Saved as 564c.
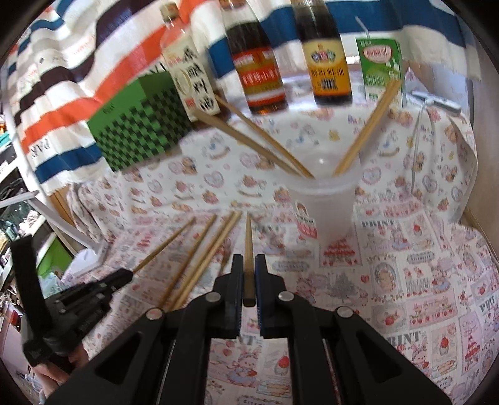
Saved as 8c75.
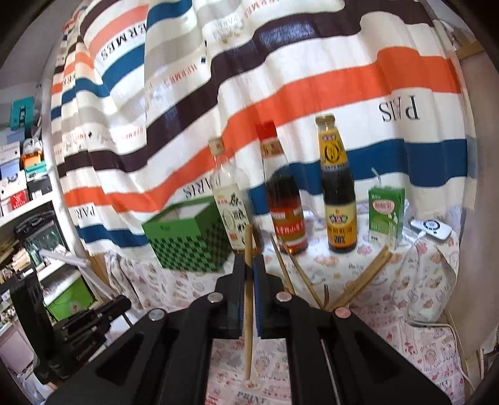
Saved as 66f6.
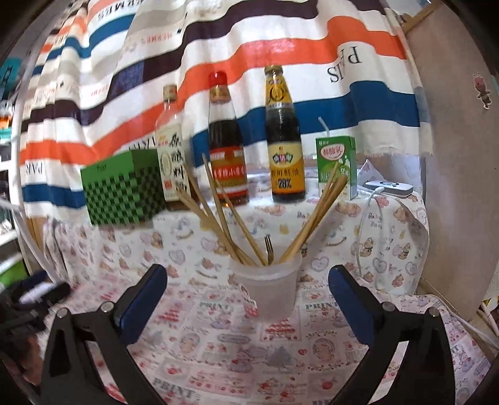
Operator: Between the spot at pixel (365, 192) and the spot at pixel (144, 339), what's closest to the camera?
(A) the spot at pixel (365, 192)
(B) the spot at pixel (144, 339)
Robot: (B)
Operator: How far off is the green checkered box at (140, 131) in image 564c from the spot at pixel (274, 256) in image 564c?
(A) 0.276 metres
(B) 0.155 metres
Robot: (A)
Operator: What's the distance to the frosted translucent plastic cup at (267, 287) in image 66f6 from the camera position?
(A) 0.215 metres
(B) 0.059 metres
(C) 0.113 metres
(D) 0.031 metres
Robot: (A)
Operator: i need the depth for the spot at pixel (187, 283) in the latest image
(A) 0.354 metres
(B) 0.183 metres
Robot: (A)
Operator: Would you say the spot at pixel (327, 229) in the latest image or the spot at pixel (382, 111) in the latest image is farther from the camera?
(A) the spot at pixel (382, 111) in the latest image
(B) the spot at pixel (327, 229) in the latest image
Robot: (B)
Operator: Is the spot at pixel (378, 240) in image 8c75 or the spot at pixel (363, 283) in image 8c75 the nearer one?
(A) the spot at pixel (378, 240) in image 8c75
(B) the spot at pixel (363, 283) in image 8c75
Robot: (B)
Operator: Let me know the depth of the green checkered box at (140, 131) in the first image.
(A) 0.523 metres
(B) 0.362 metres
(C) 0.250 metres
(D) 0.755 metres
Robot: (C)
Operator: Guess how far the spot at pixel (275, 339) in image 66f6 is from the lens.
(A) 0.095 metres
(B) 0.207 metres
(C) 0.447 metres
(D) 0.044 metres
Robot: (B)
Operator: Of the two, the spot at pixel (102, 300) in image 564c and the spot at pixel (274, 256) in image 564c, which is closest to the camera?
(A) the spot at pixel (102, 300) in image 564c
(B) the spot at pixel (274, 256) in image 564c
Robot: (A)
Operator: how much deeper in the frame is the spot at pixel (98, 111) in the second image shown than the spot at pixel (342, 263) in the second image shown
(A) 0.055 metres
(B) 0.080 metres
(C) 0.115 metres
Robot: (B)
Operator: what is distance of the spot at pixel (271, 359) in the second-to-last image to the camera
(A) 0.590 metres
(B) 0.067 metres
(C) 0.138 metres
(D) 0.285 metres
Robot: (D)
